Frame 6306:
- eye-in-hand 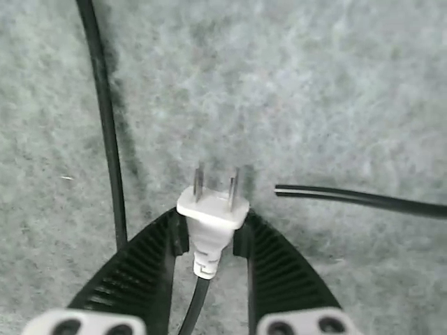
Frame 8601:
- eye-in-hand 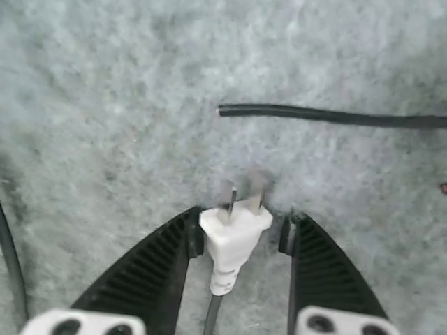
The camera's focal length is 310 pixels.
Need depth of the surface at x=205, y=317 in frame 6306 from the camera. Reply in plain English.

Seen from the camera, the surface at x=205, y=317 in frame 6306 lies at a depth of 0.147m.

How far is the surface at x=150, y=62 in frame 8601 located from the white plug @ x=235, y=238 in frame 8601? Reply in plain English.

A straight line from the surface at x=150, y=62 in frame 8601 to the white plug @ x=235, y=238 in frame 8601 would be 0.061m long.

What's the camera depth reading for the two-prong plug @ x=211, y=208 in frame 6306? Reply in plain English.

The distance from the camera to the two-prong plug @ x=211, y=208 in frame 6306 comes out to 0.115m.

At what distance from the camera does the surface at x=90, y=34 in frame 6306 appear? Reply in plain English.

The z-distance from the camera to the surface at x=90, y=34 in frame 6306 is 0.094m.

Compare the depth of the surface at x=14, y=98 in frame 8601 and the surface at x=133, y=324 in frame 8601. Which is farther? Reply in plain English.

Ranking the surface at x=14, y=98 in frame 8601 and the surface at x=133, y=324 in frame 8601 by depth, the farther comes out as the surface at x=14, y=98 in frame 8601.

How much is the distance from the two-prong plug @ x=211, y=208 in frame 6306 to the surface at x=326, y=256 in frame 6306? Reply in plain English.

The estimated distance from the surface at x=326, y=256 in frame 6306 to the two-prong plug @ x=211, y=208 in frame 6306 is 0.045m.

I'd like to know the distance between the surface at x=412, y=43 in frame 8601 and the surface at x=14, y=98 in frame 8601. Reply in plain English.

The vector from the surface at x=412, y=43 in frame 8601 to the surface at x=14, y=98 in frame 8601 has a length of 0.120m.

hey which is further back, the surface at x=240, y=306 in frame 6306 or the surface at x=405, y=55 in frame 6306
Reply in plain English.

Of the pair the surface at x=240, y=306 in frame 6306 and the surface at x=405, y=55 in frame 6306, the one farther out is the surface at x=240, y=306 in frame 6306.

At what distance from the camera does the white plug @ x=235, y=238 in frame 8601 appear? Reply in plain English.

The range from the camera to the white plug @ x=235, y=238 in frame 8601 is 0.105m.

